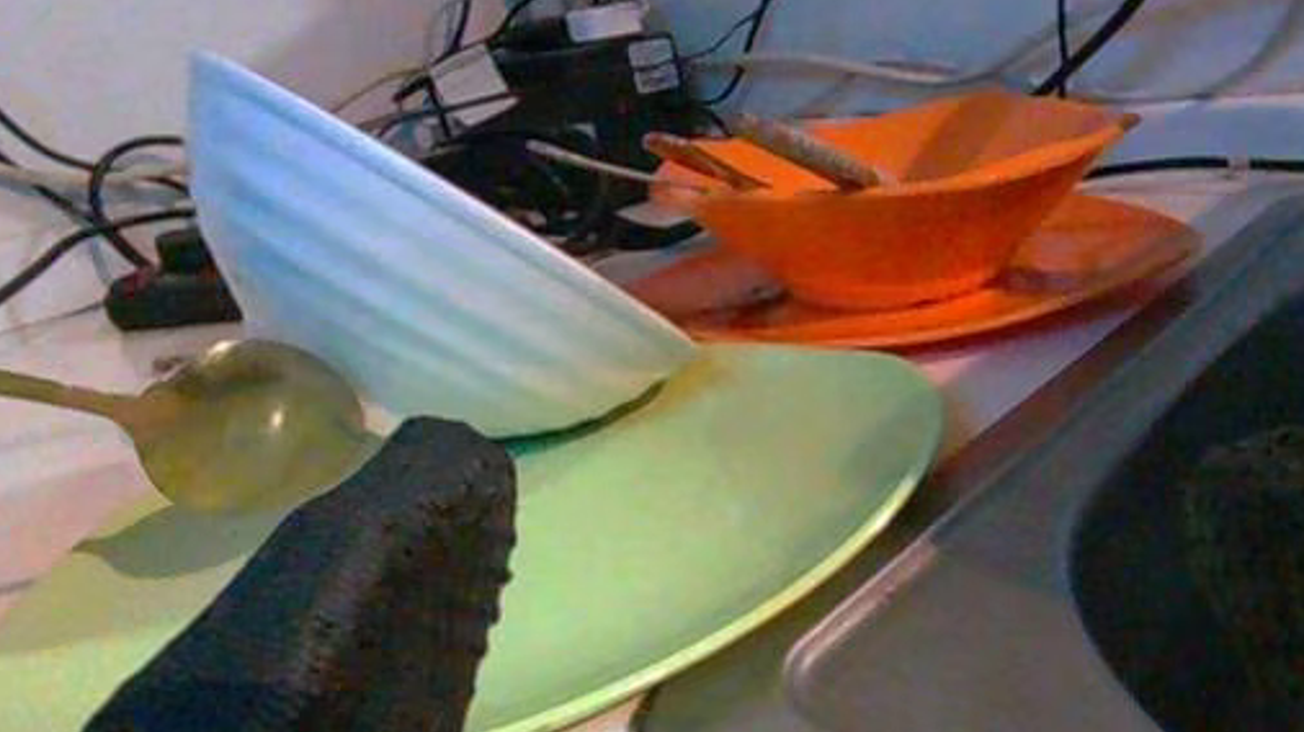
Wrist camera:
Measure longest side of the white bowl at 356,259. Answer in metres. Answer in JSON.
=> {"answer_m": 0.123}
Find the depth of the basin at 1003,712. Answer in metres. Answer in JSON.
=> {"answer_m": 0.184}
